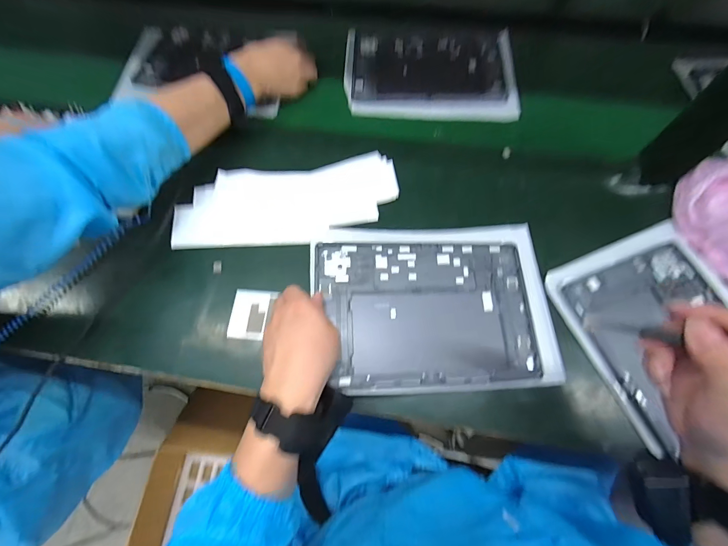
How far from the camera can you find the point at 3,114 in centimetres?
53.3

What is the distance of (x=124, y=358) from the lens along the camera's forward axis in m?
0.411

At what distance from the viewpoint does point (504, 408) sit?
0.398m

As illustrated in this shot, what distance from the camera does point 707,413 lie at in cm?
23.6

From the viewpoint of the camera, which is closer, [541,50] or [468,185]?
[468,185]

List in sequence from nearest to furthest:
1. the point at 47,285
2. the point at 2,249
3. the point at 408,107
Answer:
the point at 2,249 → the point at 47,285 → the point at 408,107

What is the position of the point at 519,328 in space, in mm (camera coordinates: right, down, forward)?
(186, 66, 405)

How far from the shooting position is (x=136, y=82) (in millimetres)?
593

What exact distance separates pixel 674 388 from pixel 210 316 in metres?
0.462

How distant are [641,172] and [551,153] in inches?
4.64

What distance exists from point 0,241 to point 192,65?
45.6 centimetres

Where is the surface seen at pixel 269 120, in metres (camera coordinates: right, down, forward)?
(-0.154, -0.248, 0.555)

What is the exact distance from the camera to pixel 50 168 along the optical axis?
0.324 meters

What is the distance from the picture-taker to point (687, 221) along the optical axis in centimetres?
43.8

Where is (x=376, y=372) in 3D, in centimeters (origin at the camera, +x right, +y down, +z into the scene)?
(1.4, 10.8, 37.1)

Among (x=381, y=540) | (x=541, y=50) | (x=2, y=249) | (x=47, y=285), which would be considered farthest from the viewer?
(x=541, y=50)

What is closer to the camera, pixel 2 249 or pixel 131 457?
pixel 2 249

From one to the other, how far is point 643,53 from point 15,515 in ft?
4.190

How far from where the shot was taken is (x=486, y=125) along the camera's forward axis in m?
0.541

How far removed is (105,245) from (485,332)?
51.3 cm

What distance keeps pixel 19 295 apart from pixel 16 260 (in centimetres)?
16.1

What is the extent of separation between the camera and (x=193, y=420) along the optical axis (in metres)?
0.828

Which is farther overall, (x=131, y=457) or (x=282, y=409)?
(x=131, y=457)
